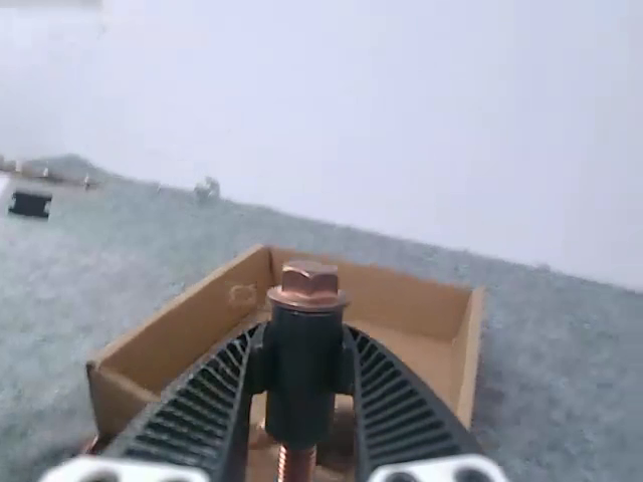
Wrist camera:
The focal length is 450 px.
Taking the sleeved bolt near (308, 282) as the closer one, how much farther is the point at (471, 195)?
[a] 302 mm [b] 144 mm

[a] 302 mm

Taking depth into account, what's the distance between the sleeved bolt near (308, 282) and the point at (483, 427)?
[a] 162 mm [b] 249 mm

[a] 162 mm

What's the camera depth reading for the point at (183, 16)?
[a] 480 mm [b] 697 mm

[a] 480 mm

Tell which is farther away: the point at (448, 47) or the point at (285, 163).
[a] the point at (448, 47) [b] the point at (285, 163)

[b] the point at (285, 163)

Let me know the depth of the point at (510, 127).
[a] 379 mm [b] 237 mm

[a] 379 mm

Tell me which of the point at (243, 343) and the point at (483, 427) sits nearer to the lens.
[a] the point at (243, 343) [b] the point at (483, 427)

[a] the point at (243, 343)

